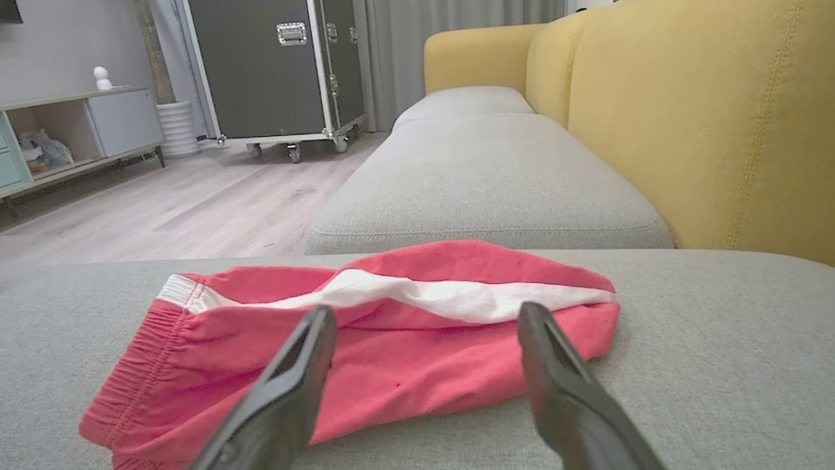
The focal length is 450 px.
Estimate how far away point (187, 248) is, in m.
1.574
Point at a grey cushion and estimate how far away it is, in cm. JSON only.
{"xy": [486, 177], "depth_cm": 75.7}
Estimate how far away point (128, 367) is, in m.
0.197
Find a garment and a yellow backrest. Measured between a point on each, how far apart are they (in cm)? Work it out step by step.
Garment: pixel (425, 358), depth ≈ 25.4 cm
Yellow backrest: pixel (784, 98), depth ≈ 48.7 cm
Offset in the image plane ≈ 47.6 cm
Depth offset = 48.7 − 25.4 = 23.3 cm
Distance = √(offset in the image plane² + depth offset²) = √(47.6² + 23.3²) = 53.0 cm
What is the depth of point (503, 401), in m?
0.252
